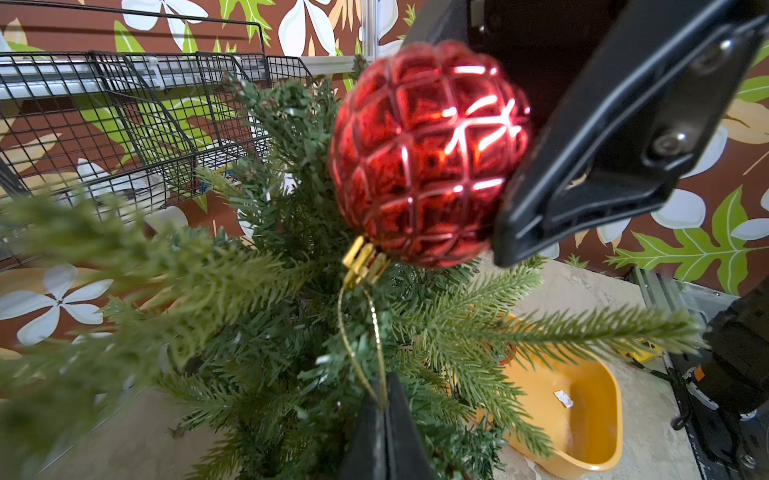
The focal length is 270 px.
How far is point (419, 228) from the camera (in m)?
0.06
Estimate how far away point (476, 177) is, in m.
0.05
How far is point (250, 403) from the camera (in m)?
0.17
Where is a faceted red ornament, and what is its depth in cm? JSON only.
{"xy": [431, 141], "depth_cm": 5.3}
